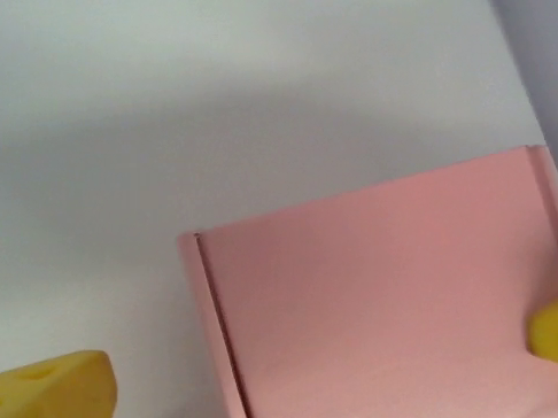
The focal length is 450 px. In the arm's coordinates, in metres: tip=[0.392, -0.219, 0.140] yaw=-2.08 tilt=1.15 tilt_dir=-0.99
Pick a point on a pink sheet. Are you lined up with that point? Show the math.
Pink sheet: at (366, 335)
Spot straight below the gripper: (210, 394)
Offset right in the image ≈ 0.045 m
Offset up in the image ≈ 0.020 m
Image right, in the arm's axes = (cos(yaw), sin(yaw)) = (cos(-2.08), sin(-2.08)) = (-0.487, -0.873)
Image up, in the arm's axes = (-sin(yaw), cos(yaw)) = (0.873, -0.487)
Move = offset right × image right + offset up × image up = 0.045 × (-0.487, -0.873) + 0.020 × (0.873, -0.487) = (-0.004, -0.049) m
Target = tip + move = (0.392, -0.219) + (-0.004, -0.049) = (0.388, -0.268) m
Distance to move = √((-0.004)² + (-0.049)²) = 0.049 m
Lined up (within 0.02 m)? 0.049 ≥ 0.02, so no
